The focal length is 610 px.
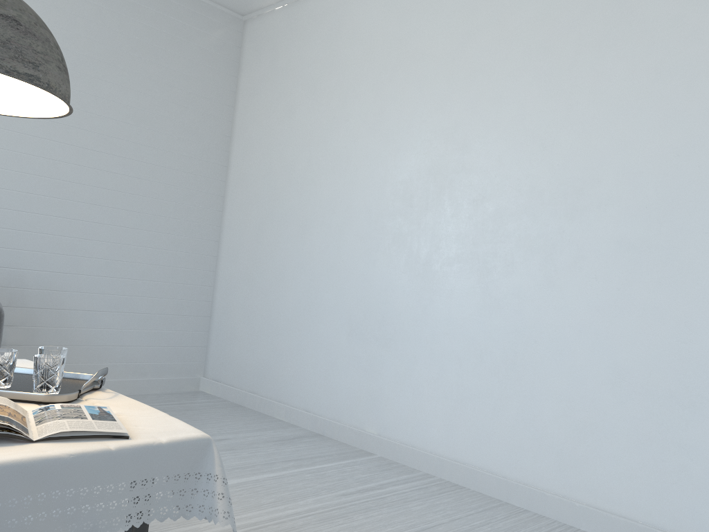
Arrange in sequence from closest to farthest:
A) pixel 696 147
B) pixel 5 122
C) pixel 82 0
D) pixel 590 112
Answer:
1. pixel 696 147
2. pixel 590 112
3. pixel 5 122
4. pixel 82 0

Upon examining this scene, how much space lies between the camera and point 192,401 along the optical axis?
5424 mm

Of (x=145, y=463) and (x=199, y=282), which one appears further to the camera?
(x=199, y=282)

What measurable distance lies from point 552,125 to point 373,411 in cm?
227

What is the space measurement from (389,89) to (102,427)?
12.0ft

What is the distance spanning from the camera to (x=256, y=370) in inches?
213

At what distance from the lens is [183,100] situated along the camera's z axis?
5.65 metres

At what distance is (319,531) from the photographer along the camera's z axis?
9.45 feet

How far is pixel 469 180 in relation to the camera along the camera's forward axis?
403cm

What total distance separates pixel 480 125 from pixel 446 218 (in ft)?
2.11

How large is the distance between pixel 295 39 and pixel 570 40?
8.77 ft

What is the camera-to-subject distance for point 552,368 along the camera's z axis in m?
3.51

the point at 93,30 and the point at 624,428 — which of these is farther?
the point at 93,30

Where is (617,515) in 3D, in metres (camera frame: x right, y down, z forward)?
(1.37, 1.24, 3.19)

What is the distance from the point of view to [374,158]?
4.64m

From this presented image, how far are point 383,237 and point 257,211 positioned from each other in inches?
63.1

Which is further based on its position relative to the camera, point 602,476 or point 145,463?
point 602,476

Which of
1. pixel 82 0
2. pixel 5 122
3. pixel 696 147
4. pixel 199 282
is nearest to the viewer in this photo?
pixel 696 147

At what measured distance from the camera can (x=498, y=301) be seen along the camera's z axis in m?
3.79

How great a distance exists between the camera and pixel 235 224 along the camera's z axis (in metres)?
5.85

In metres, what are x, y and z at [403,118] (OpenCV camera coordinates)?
(0.36, -1.15, 4.48)

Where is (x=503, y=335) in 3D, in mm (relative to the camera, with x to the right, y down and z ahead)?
(911, 357, 3747)

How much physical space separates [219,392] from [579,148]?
3841mm
